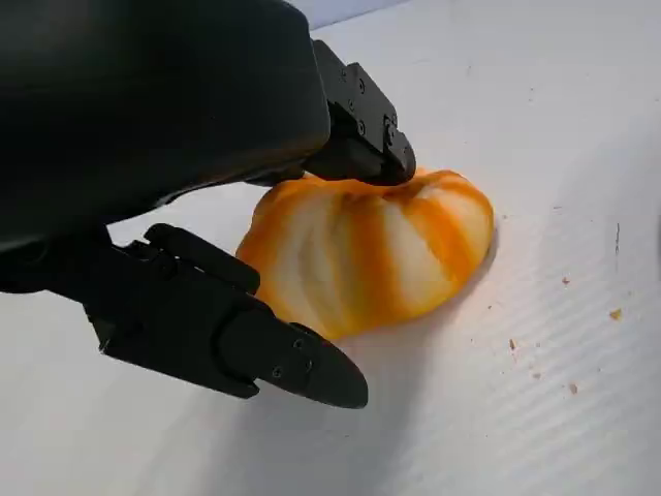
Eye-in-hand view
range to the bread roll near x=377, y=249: 0.150 m
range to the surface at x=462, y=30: 0.350 m
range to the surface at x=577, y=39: 0.267 m
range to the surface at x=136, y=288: 0.080 m
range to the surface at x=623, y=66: 0.230 m
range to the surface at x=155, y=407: 0.192 m
